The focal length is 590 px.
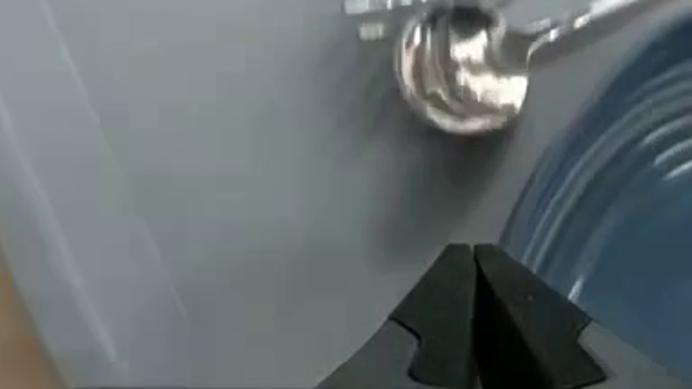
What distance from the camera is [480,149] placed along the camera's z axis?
0.154 m

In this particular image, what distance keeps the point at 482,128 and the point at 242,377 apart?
8.1cm

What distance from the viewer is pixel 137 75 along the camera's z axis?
0.131 meters

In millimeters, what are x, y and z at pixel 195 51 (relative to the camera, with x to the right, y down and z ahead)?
(-33, -32, 135)

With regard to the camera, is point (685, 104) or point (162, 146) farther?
point (685, 104)

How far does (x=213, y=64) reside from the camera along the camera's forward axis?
0.136 metres

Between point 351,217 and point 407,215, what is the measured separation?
15 mm

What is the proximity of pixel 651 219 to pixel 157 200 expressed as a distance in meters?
0.125

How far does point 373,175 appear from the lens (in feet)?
0.477

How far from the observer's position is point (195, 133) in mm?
134

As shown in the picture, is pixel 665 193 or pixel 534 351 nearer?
pixel 534 351

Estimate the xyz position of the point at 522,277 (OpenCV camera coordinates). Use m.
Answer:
(0.027, 0.013, 0.087)

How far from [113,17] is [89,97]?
0.019 metres

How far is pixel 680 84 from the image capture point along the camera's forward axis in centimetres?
15.3

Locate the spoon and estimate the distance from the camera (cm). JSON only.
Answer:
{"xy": [476, 68], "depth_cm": 14.5}

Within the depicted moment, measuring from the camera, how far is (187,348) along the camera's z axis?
12.6 cm

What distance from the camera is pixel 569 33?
16.7 cm
